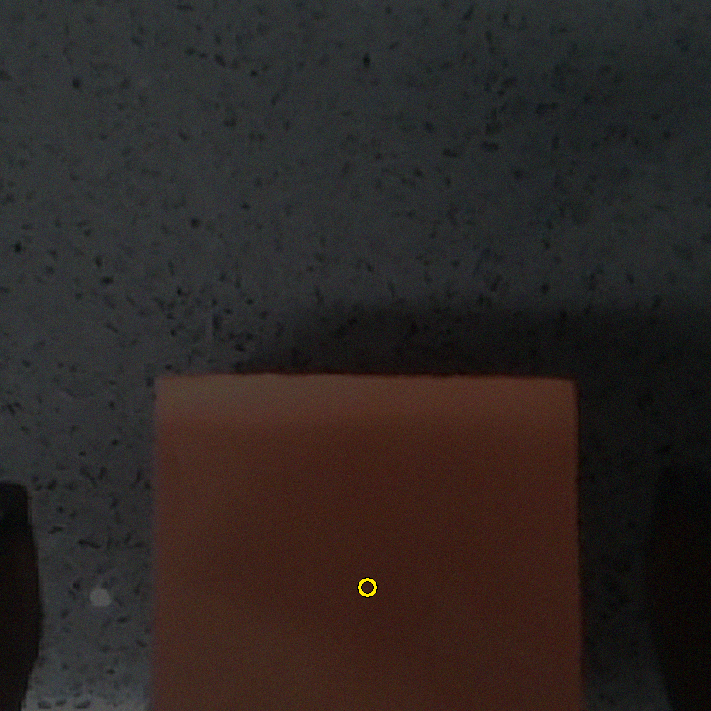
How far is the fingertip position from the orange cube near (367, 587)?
Distance is 29 mm.
